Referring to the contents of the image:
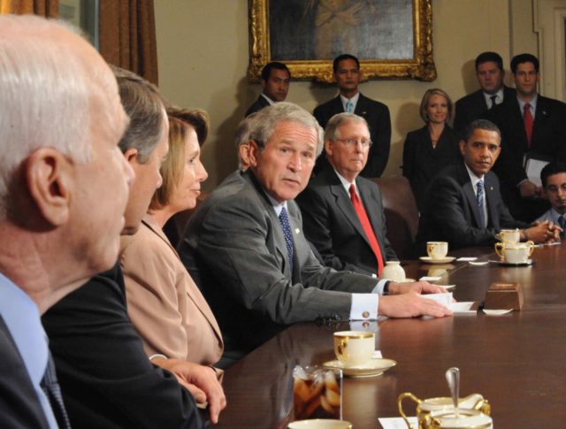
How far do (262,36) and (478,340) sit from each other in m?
6.82

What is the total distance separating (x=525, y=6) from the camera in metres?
9.10

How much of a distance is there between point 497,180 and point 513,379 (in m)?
4.69

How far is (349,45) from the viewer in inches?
356

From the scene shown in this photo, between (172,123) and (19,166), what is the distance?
1.75 metres

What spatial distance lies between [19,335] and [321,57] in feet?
26.9

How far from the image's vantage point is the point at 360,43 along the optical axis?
29.6ft

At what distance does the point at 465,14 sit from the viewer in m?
9.06

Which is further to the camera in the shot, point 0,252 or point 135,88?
point 135,88

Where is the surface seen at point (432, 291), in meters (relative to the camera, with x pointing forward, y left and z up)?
(3.21, -0.49, -0.25)

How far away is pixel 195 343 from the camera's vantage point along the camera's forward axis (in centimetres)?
249

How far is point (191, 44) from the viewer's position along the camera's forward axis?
9070 millimetres

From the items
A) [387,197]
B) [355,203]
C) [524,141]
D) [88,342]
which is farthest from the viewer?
[524,141]

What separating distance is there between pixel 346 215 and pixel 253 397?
309 centimetres

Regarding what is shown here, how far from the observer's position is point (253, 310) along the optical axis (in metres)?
3.09

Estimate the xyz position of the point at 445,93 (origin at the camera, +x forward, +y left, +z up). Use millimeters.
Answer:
(8562, -1415, 1057)

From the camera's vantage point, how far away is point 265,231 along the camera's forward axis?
3271mm

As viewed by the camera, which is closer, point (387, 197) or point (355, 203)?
point (355, 203)

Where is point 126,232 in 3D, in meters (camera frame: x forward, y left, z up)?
(2.10, 0.33, -0.04)

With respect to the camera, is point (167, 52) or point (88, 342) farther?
point (167, 52)

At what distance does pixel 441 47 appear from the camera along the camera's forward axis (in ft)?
29.8

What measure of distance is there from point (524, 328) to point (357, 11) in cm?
674

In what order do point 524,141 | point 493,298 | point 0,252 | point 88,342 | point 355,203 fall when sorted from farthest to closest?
point 524,141 > point 355,203 > point 493,298 > point 88,342 > point 0,252
